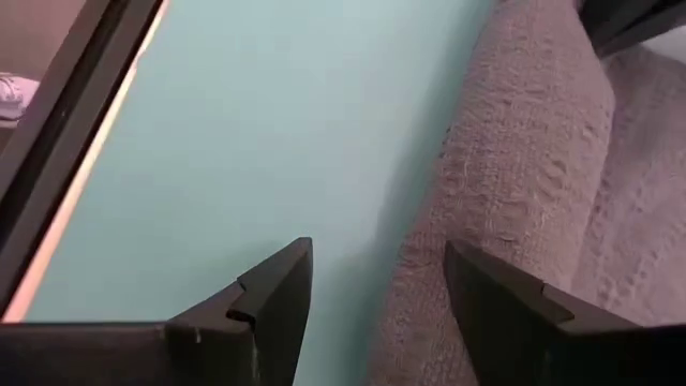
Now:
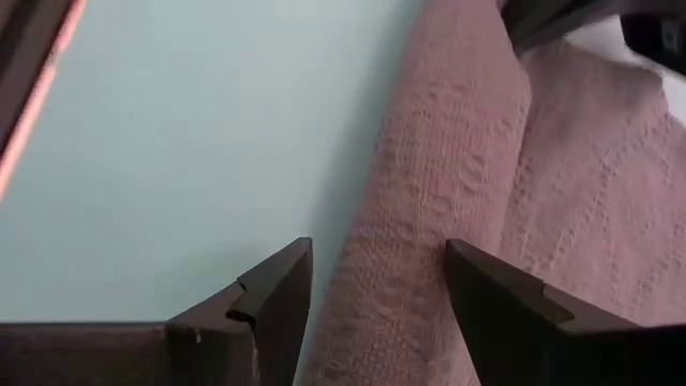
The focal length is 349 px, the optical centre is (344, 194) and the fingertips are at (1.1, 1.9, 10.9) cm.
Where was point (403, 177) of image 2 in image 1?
[472, 188]
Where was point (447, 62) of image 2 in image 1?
[522, 67]
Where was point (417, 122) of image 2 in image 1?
[488, 130]
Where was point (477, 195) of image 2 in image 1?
[557, 201]
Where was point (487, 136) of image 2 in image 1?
[569, 141]
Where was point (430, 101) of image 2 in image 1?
[503, 108]
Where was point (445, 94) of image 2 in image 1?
[520, 100]
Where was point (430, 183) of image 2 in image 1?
[502, 192]
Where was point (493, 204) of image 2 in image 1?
[574, 213]
